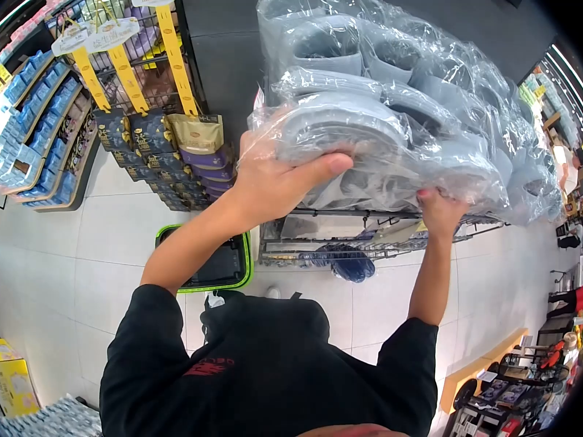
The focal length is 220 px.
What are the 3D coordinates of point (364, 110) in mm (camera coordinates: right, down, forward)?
(45, -64, 118)

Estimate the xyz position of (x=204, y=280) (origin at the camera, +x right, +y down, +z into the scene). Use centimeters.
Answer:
(-59.5, 42.9, 141.6)

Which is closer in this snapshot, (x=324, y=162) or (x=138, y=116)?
(x=324, y=162)

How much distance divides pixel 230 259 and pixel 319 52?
137.4 centimetres

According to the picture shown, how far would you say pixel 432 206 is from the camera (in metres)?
0.22

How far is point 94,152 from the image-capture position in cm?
156.8

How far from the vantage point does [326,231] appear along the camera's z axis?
25.10 inches

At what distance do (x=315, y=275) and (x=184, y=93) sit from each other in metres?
1.46

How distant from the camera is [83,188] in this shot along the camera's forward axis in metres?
1.47

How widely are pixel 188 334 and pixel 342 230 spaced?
1.41 metres

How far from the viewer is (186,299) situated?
1.39 meters

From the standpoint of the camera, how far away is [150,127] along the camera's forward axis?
614 millimetres

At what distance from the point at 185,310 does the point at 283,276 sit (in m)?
0.78

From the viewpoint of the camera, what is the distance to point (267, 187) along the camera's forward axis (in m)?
0.19

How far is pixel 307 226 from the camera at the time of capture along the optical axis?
2.094ft

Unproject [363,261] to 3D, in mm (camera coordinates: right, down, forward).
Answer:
(446, 261, 1315)

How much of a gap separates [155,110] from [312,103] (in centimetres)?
72.3

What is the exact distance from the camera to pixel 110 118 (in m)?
0.52

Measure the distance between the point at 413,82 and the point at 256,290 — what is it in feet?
4.87
